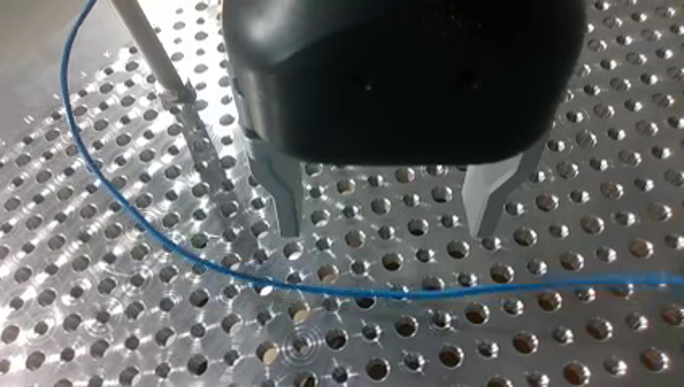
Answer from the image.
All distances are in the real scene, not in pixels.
The distance separating the point at [152, 47] and the point at [220, 236] is roughly one hundred three millimetres.
Relative to the camera, the point at [44, 197] sits at a depth of two hundred fifty-three millimetres.
The depth of the post at [152, 55] is two hundred fifty-one millimetres.
Of the point at [578, 160] and the point at [444, 339], the one sitting further away is the point at [578, 160].
Relative to the camera, the point at [220, 236] sits at a depth of two hundred twenty-eight millimetres.
Comparing how far the point at [152, 47] and the point at [584, 210] are from the camera, the farther is the point at [152, 47].
The camera sees the point at [428, 328] at a depth of one hundred ninety-five millimetres.
